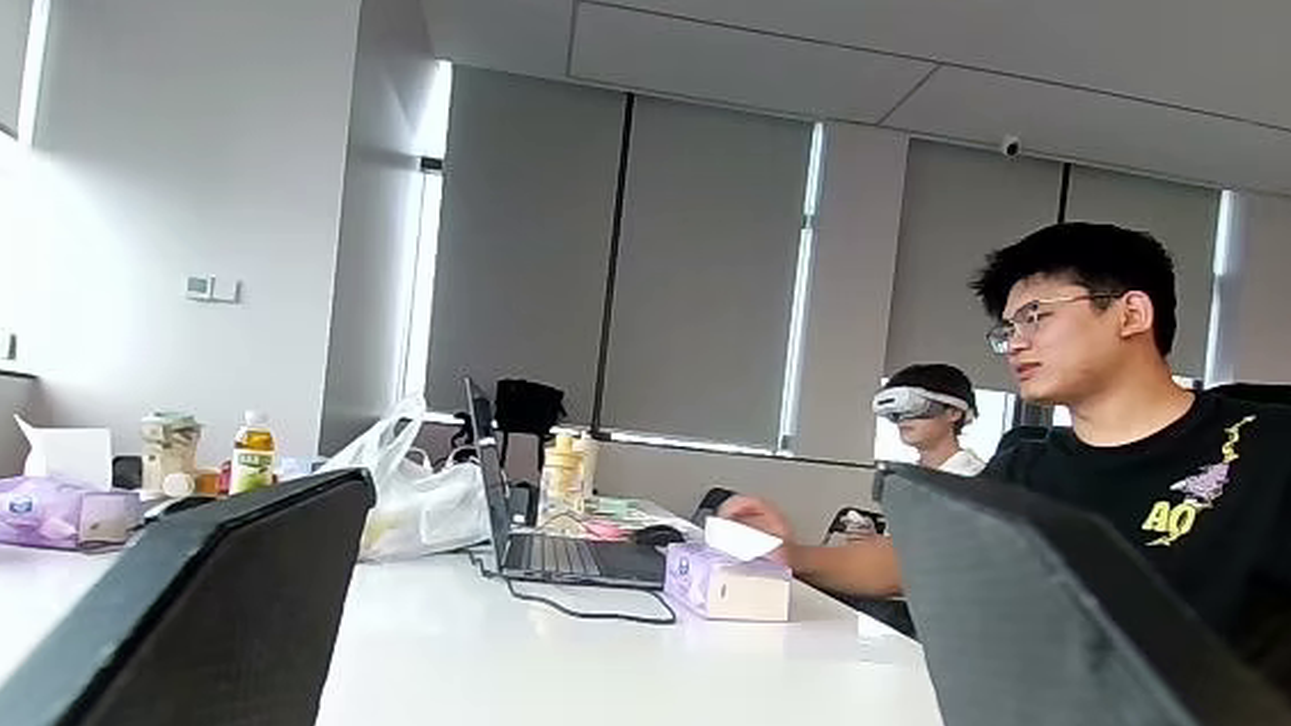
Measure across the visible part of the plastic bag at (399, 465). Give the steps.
Physical size: about 17.9 cm
Edges: (380, 419), (436, 550)
Apparent size = sqrt((436 - 380)^2 + (550 - 419)^2) = 142 px
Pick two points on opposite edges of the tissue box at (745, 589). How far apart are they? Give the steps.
Physical size: about 14.1 cm
Edges: (667, 573), (788, 598)
Apparent size = sqrt((788 - 667)^2 + (598 - 573)^2) = 124 px
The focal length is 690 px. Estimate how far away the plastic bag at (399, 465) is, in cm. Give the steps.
Distance from the camera = focal length * physical size / apparent size = 690 * 17.9 / 142 = 87.0 cm
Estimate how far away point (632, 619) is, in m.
0.674
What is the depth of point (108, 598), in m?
0.062
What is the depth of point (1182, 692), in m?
0.052
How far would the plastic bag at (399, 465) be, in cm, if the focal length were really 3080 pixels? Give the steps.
Distance from the camera = focal length * physical size / apparent size = 3080 * 17.9 / 142 = 388.3 cm
